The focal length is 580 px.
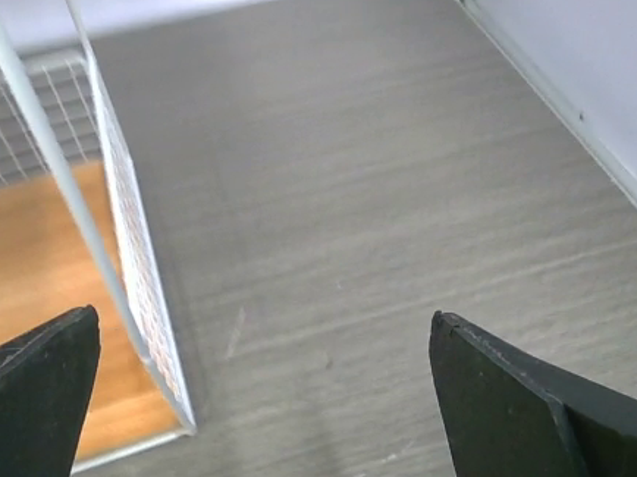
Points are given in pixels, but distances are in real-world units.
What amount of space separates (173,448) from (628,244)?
0.855 feet

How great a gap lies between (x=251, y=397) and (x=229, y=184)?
0.471 feet

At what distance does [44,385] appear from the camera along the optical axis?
110 millimetres

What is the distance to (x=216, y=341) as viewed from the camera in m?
0.29

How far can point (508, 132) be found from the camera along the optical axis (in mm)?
384

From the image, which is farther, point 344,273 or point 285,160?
point 285,160

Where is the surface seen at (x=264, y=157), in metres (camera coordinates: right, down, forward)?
(-0.035, -0.052, 0.374)

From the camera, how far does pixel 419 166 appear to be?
1.201 ft

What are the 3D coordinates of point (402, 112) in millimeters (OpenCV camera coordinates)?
(57, -86, 400)

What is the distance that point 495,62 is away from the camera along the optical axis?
432 mm

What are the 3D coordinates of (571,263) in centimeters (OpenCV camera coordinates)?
(13.4, 1.4, 31.7)

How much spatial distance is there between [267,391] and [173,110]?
228mm

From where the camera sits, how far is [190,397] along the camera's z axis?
0.886ft

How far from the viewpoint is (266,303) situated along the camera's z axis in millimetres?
304

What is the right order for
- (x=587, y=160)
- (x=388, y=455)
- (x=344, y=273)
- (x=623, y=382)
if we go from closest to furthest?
1. (x=388, y=455)
2. (x=623, y=382)
3. (x=344, y=273)
4. (x=587, y=160)

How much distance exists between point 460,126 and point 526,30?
14.7 cm

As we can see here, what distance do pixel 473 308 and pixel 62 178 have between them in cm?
22.4

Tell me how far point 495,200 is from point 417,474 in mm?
170

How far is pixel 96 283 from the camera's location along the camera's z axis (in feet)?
0.98

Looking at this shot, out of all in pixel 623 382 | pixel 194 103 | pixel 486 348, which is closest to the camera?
pixel 486 348

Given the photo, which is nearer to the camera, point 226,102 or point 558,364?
point 558,364

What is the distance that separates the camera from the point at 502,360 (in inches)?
4.32

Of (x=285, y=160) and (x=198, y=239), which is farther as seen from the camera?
(x=285, y=160)
